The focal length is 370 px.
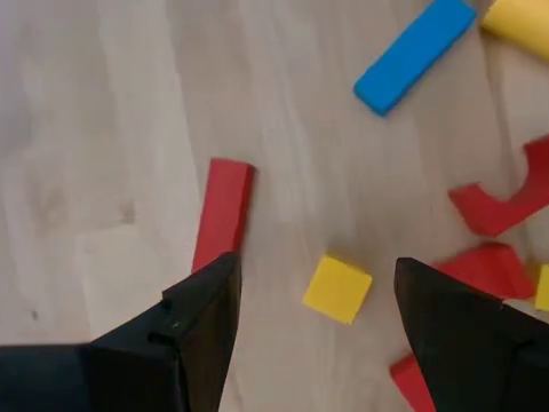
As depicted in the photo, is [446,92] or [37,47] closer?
[446,92]

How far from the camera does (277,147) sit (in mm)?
236

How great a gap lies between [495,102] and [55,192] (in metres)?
0.292

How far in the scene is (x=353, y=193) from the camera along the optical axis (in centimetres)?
22.8

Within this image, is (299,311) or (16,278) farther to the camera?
(16,278)

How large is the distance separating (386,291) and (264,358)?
88 mm

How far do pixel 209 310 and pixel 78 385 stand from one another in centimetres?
3.8

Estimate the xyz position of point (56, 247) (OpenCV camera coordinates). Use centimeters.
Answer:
(-15.0, 2.9, 26.1)

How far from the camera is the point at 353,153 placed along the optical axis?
0.228 meters

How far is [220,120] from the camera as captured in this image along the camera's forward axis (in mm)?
243

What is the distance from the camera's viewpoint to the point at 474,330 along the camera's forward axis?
7.3 cm

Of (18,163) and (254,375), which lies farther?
(18,163)

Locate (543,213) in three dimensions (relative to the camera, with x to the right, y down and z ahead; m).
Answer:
(0.159, 0.004, 0.209)

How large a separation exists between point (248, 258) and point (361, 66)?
0.139 metres

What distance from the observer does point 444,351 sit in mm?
84

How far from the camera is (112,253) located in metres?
0.254

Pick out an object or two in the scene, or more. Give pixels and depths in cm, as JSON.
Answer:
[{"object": "small yellow cube", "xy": [336, 290], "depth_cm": 20.0}]

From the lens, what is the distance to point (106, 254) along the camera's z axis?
255mm
